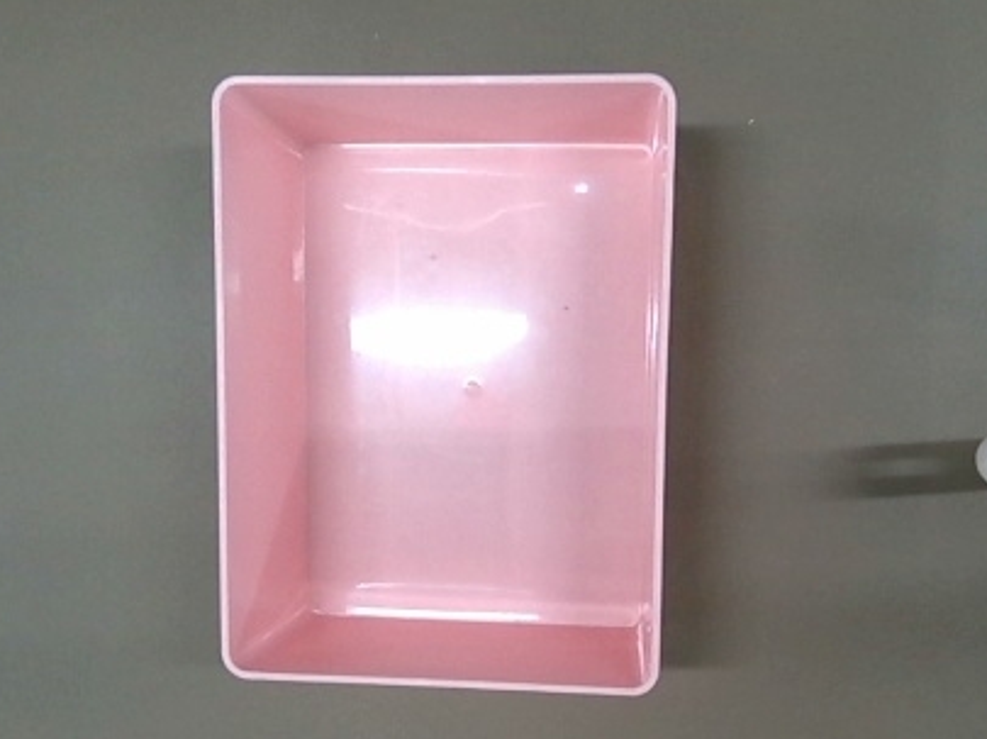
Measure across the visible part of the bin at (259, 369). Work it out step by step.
Actual size: about 32.8 cm
Opposite edges: (444, 79), (444, 686)
Size in the image = 686 - 79 = 607 px
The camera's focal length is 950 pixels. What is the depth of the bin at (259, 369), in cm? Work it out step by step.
Distance from the camera = focal length * actual size / size in the image = 950 * 32.8 / 607 = 51.3 cm
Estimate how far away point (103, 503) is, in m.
0.620
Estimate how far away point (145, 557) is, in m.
0.622
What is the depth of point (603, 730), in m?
0.611
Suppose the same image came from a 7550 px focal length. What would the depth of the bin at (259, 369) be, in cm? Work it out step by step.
Distance from the camera = focal length * actual size / size in the image = 7550 * 32.8 / 607 = 408.0 cm
